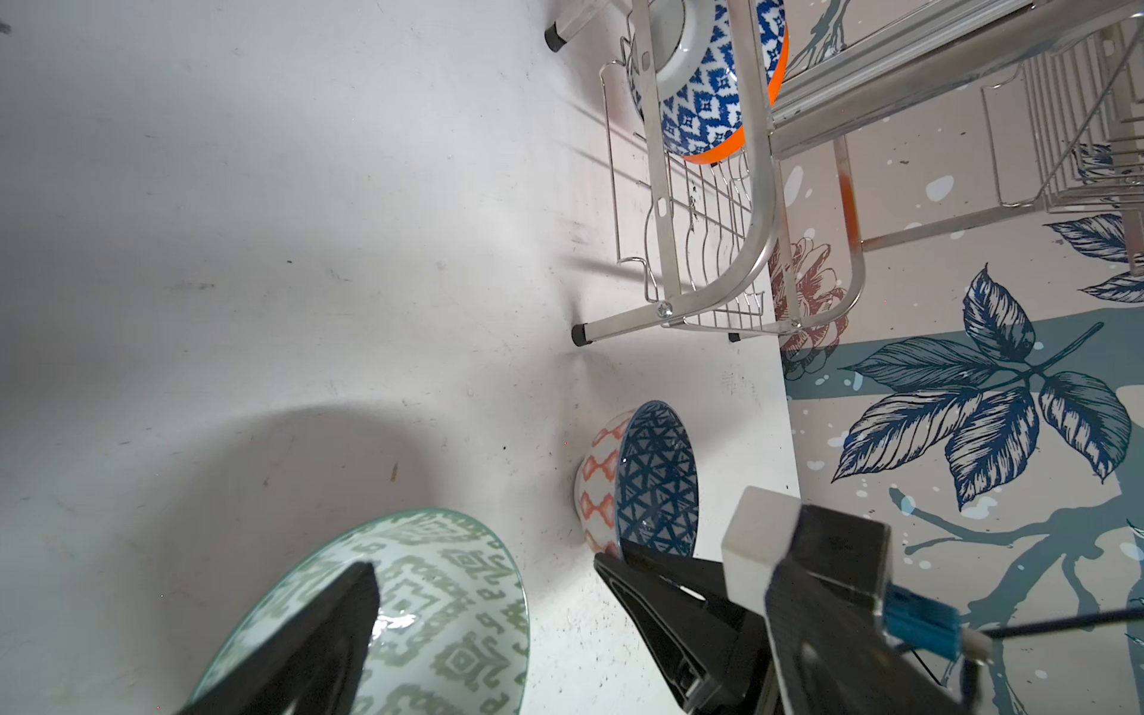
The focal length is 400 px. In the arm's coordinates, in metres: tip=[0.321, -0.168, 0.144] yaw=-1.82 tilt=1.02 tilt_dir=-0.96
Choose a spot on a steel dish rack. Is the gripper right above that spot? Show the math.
Steel dish rack: pixel (947, 48)
Where the gripper would land: (401, 534)
Gap right in the picture ≈ 0.120 m
Gap up in the picture ≈ 0.172 m
Picture right, in the arm's axes = (cos(yaw), sin(yaw)) = (cos(-1.82), sin(-1.82)) = (-0.247, -0.969)
Picture up, in the arm's axes = (-sin(yaw), cos(yaw)) = (0.969, -0.247)
Move = gap right × picture right + gap up × picture up = 0.120 × (-0.247, -0.969) + 0.172 × (0.969, -0.247) = (0.137, -0.159) m
New position = tip + move = (0.321, -0.168) + (0.137, -0.159) = (0.458, -0.327) m
Distance to move = √(0.137² + (-0.159)²) = 0.210 m
Lined up (within 0.02 m)? 0.210 ≥ 0.02, so no
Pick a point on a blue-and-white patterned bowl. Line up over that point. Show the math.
Blue-and-white patterned bowl: pixel (697, 83)
Where the gripper would land: (401, 534)
Gap right in the picture ≈ 0.142 m
Gap up in the picture ≈ 0.247 m
Picture right, in the arm's axes = (cos(yaw), sin(yaw)) = (cos(-1.82), sin(-1.82)) = (-0.247, -0.969)
Picture up, in the arm's axes = (-sin(yaw), cos(yaw)) = (0.969, -0.247)
Move = gap right × picture right + gap up × picture up = 0.142 × (-0.247, -0.969) + 0.247 × (0.969, -0.247) = (0.204, -0.199) m
New position = tip + move = (0.321, -0.168) + (0.204, -0.199) = (0.525, -0.367) m
Distance to move = √(0.204² + (-0.199)²) = 0.285 m
Already lined up (within 0.02 m)? 0.285 ≥ 0.02, so no
